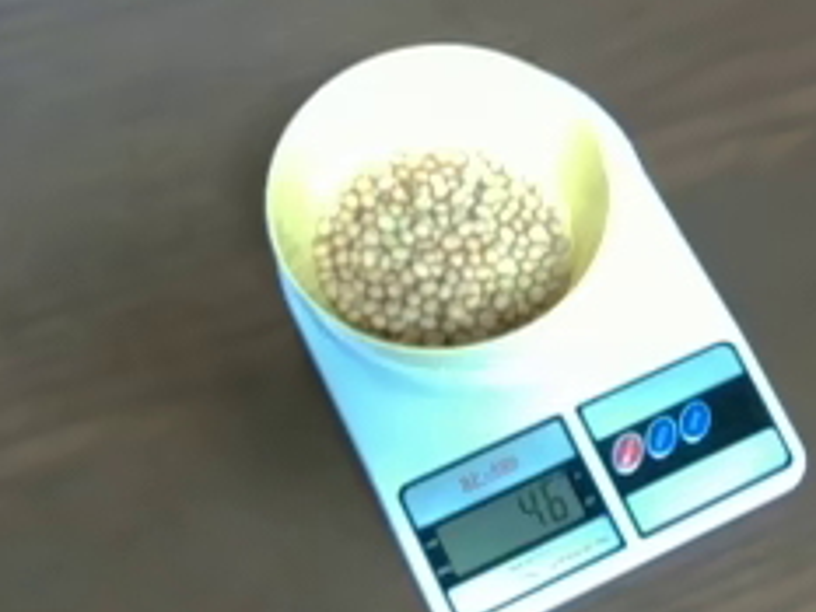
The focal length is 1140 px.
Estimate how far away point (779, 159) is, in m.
0.50
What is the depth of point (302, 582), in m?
0.42
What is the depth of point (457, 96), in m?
0.42
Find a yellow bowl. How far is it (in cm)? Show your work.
Pixel: (422, 99)
Edges: (267, 206), (607, 206)
Size in pixels = 607 - 267 = 340 px
Real size ≈ 11.8 cm
Distance = focal length × real size / size in pixels = 1140 × 11.8 / 340 = 39.6 cm
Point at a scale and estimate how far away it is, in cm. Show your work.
Pixel: (579, 442)
Edges: (380, 58), (635, 567)
Size in pixels = √((635 - 380)² + (567 - 58)²) = 569 px
Real size ≈ 20.4 cm
Distance = focal length × real size / size in pixels = 1140 × 20.4 / 569 = 40.9 cm
